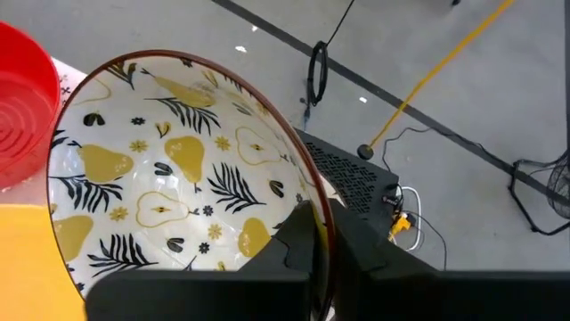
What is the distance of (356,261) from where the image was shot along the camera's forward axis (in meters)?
0.065

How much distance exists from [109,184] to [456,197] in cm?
175.7

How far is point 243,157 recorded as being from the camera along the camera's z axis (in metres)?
0.142

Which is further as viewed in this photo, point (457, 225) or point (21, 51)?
point (457, 225)

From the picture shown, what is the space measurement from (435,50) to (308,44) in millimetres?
961

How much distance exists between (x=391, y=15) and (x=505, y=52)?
1.001 metres

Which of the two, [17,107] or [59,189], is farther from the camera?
[17,107]

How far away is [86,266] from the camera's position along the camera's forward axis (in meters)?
0.144

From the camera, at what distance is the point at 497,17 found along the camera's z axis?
232.1cm

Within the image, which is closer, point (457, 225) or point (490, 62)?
point (457, 225)

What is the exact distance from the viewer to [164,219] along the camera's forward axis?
0.158 meters

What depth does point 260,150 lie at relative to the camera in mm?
135

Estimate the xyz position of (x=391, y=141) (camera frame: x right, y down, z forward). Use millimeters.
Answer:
(579, -112, 1580)

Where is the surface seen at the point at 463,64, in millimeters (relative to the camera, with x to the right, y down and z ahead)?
(1237, -675, 1991)

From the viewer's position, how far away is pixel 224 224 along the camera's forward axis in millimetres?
153

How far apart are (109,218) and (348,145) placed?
138.2cm

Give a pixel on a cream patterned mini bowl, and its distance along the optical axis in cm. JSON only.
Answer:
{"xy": [169, 178], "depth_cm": 16.0}

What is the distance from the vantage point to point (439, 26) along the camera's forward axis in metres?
2.067
